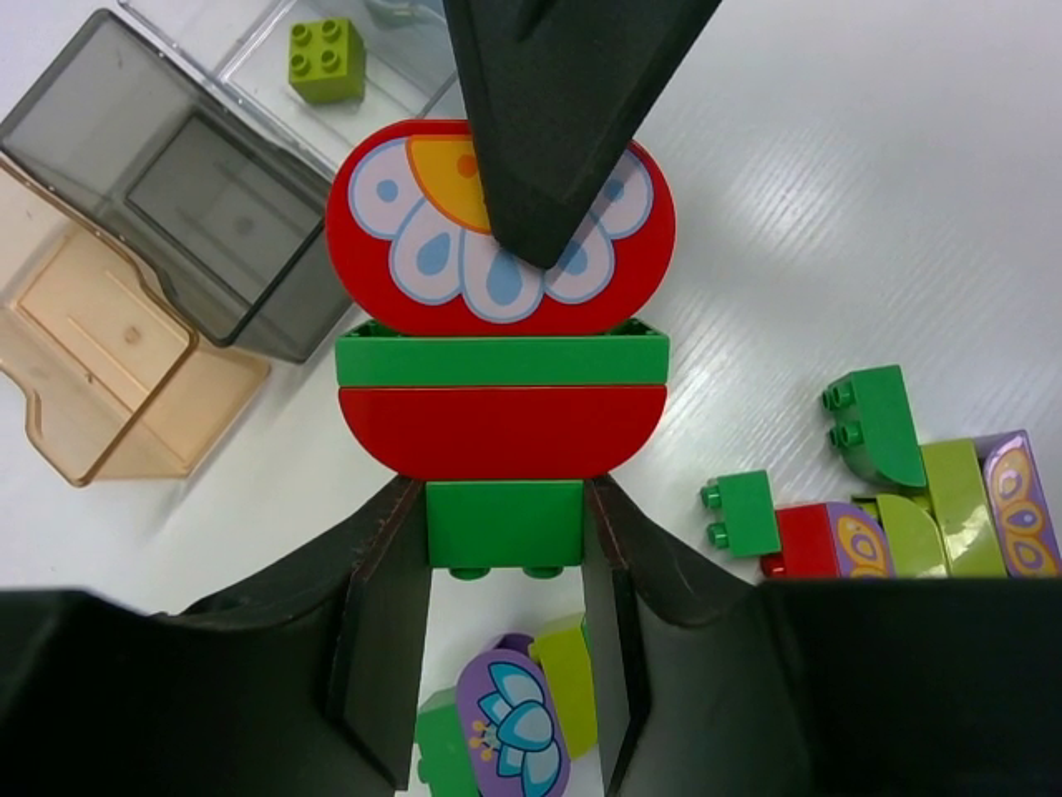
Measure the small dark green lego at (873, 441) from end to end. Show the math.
True span ≈ 4.5 cm
Opposite edges: (857, 372), (884, 484)
Apparent span = √((884 - 857)² + (484 - 372)²) = 115 px
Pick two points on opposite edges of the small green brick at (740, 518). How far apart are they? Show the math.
True span ≈ 3.0 cm
Opposite edges: (733, 476), (747, 554)
Apparent span = √((747 - 733)² + (554 - 476)²) = 79 px
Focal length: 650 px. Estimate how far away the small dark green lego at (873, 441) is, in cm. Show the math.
Distance = focal length × true span / apparent span = 650 × 4.5 / 115 = 25.4 cm
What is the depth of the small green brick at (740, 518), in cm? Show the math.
Distance = focal length × true span / apparent span = 650 × 3.0 / 79 = 24.7 cm
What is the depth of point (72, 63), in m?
0.293
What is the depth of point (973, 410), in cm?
27.2
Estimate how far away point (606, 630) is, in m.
0.093
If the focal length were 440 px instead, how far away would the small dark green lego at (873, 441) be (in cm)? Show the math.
Distance = focal length × true span / apparent span = 440 × 4.5 / 115 = 17.2 cm
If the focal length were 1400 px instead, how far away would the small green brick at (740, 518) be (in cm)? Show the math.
Distance = focal length × true span / apparent span = 1400 × 3.0 / 79 = 53.2 cm
